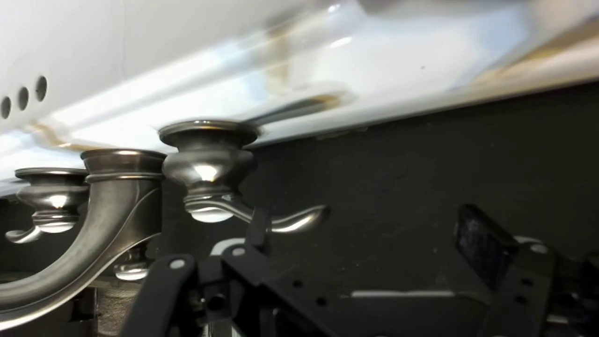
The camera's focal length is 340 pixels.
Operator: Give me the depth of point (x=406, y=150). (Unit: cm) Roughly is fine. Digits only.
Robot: 22
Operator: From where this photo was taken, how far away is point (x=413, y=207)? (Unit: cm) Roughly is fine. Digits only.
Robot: 21
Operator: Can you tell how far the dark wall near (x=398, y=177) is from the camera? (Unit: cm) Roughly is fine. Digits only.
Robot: 22
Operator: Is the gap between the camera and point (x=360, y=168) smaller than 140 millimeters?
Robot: No
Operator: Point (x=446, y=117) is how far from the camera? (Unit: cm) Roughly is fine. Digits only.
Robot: 21
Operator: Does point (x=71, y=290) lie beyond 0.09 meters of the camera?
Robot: Yes
